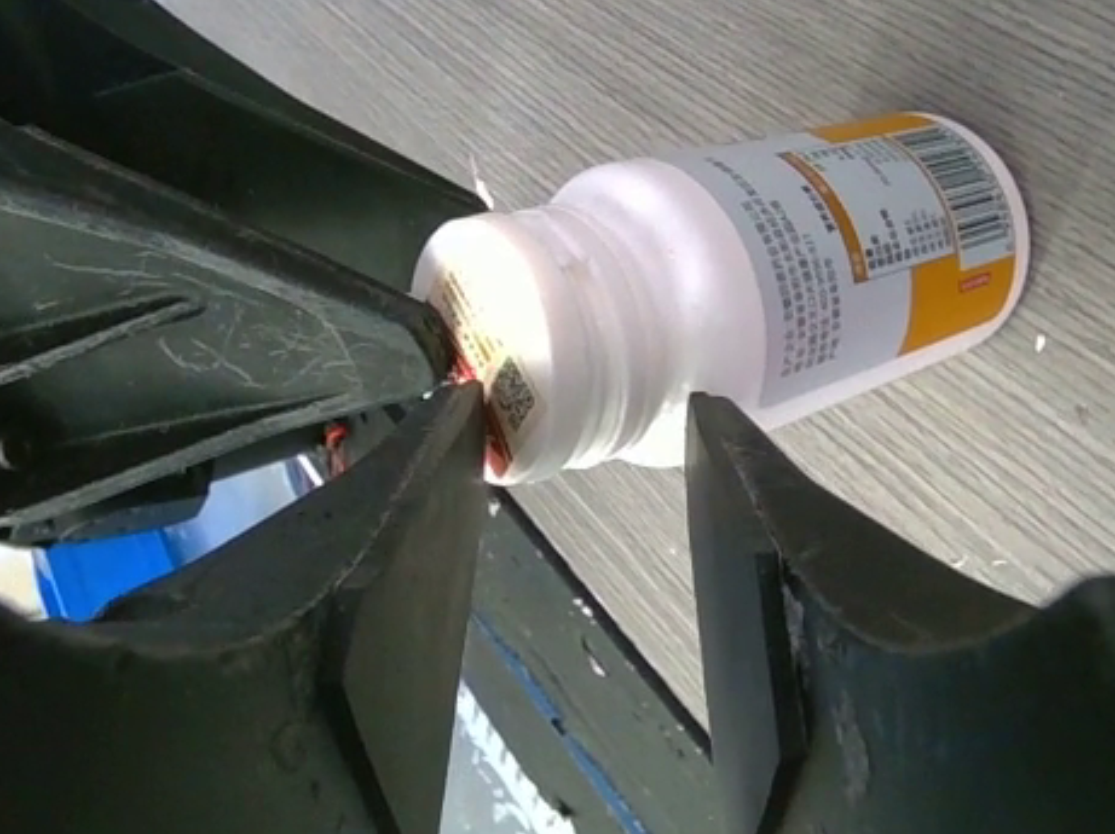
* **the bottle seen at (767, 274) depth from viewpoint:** 15.3 cm
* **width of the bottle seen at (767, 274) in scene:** 4.5 cm
